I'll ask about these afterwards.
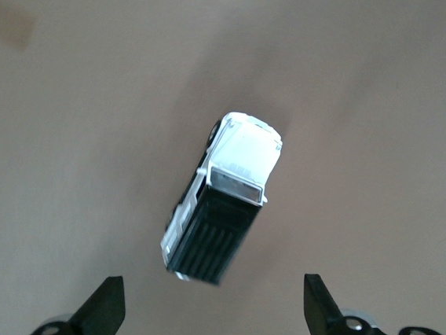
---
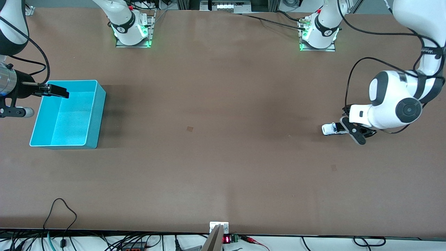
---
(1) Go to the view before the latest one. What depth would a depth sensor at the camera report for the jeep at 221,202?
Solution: 21 cm
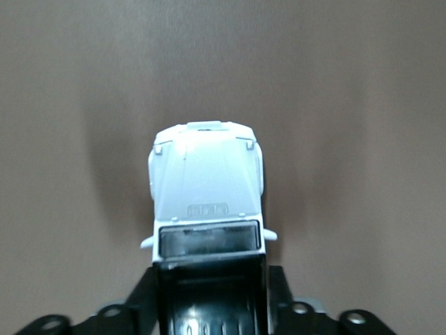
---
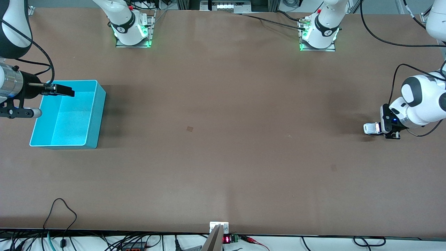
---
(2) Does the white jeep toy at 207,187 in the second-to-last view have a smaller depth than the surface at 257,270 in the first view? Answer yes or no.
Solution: yes
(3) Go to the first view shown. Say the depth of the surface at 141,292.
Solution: 28 cm
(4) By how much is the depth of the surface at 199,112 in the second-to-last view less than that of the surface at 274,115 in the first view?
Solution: 8 cm
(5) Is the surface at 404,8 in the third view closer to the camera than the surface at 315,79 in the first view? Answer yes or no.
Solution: yes
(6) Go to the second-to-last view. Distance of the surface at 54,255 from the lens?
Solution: 17 cm
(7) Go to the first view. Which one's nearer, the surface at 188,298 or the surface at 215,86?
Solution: the surface at 215,86
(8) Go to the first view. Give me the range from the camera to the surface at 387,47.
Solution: 24 cm
